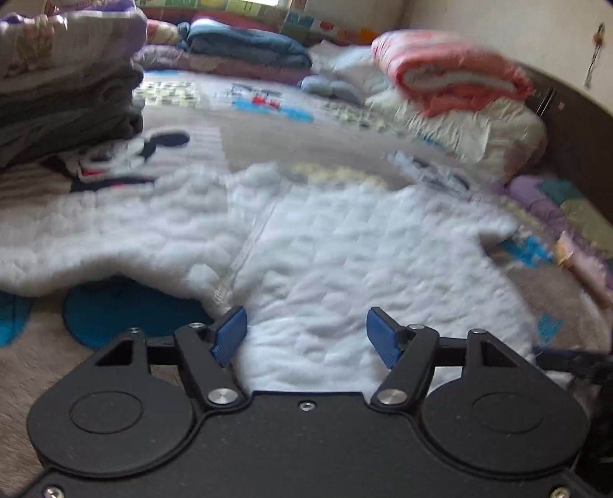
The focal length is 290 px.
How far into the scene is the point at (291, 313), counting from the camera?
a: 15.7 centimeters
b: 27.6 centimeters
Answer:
a: 15.7 centimeters
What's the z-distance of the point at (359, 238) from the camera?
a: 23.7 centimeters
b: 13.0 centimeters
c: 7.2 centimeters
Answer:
a: 23.7 centimeters
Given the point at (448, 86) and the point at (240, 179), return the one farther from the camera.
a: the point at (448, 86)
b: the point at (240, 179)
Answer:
a: the point at (448, 86)
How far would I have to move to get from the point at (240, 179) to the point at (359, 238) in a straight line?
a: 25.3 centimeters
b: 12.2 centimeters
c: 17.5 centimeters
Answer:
b: 12.2 centimeters
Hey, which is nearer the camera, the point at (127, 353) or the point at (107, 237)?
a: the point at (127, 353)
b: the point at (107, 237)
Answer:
a: the point at (127, 353)
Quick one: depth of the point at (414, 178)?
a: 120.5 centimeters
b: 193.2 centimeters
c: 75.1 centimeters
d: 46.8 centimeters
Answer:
d: 46.8 centimeters
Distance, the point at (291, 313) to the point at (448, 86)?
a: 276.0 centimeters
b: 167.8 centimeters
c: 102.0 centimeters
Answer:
c: 102.0 centimeters
